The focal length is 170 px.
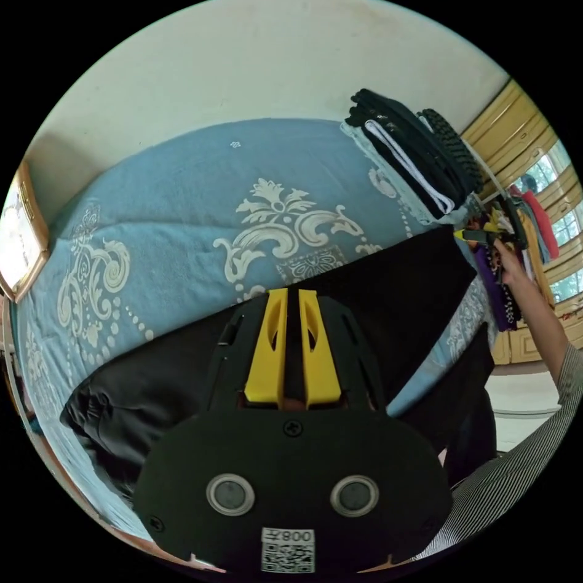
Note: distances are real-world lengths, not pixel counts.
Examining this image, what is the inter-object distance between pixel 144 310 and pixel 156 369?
90mm

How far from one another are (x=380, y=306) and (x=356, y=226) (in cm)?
16.2

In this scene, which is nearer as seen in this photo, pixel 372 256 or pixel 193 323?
pixel 193 323

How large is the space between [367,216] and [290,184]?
171mm

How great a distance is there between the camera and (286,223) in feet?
0.918

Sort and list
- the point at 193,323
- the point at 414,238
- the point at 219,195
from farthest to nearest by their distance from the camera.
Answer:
the point at 414,238, the point at 219,195, the point at 193,323

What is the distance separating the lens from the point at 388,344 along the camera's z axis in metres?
0.255

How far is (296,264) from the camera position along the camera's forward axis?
0.267 metres

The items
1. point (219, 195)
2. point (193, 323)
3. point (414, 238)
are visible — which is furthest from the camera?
point (414, 238)

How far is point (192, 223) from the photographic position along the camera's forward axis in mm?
247

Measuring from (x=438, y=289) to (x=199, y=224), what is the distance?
1.668 feet

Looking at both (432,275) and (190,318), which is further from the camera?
(432,275)

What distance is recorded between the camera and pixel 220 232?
0.830ft

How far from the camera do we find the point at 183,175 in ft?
0.861

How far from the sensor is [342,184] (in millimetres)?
336

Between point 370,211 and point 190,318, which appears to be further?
point 370,211

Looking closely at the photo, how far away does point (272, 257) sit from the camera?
0.261 m

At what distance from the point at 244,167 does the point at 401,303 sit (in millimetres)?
405

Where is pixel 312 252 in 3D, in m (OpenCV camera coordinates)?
(0.035, -0.064, 0.278)

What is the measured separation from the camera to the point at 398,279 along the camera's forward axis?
292 mm

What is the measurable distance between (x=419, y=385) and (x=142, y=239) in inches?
22.90

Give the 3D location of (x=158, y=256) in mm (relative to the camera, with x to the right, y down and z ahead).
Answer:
(-212, -58, 224)

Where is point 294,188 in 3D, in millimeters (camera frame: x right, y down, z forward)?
(5, -200, 302)
